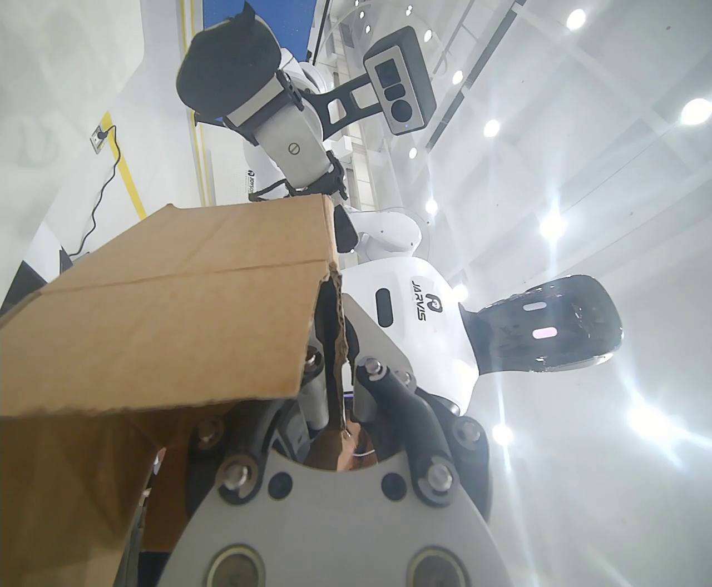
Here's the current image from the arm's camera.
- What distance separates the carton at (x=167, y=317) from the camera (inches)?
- 2.6 inches
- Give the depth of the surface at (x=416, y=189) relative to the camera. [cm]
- 541.0 centimeters
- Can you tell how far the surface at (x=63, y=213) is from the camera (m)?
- 1.091 meters
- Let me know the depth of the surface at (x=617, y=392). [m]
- 2.394 meters
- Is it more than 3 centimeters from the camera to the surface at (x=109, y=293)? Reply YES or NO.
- YES
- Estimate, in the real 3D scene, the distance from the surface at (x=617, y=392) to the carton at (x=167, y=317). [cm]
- 370.7 centimeters
